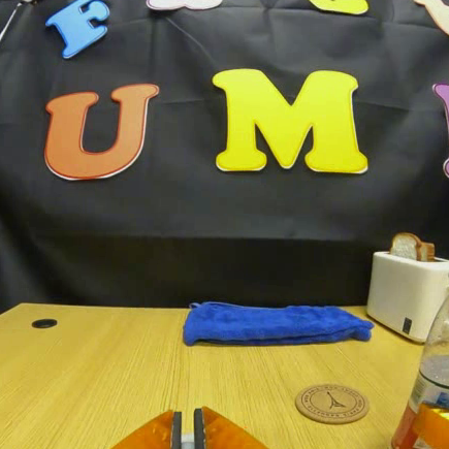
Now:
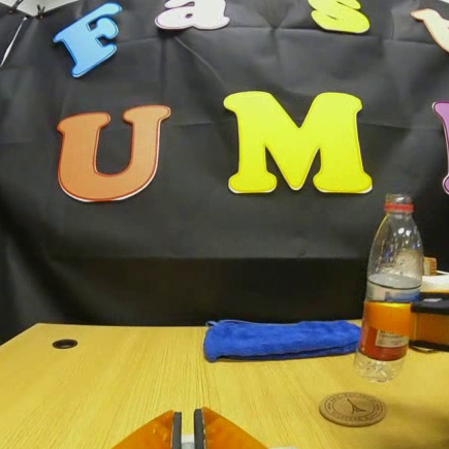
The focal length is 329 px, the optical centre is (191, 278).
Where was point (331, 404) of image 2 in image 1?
[309, 396]
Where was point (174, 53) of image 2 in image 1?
[165, 32]
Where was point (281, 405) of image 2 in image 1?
[259, 394]
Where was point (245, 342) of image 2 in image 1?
[226, 325]
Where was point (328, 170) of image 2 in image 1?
[321, 149]
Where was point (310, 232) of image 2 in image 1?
[300, 213]
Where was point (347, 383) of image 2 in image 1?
[329, 374]
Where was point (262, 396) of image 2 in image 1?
[239, 384]
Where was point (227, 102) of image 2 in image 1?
[216, 79]
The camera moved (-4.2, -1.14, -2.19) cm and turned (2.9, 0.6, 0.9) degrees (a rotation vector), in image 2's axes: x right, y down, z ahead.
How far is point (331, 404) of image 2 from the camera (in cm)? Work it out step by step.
Match in image 1: (309, 396)
Lens distortion: too large to triangulate
Estimated depth ≈ 37.7 cm
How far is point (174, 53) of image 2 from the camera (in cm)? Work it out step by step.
Match in image 1: (165, 32)
Lens distortion: too large to triangulate
Estimated depth ≈ 71.3 cm
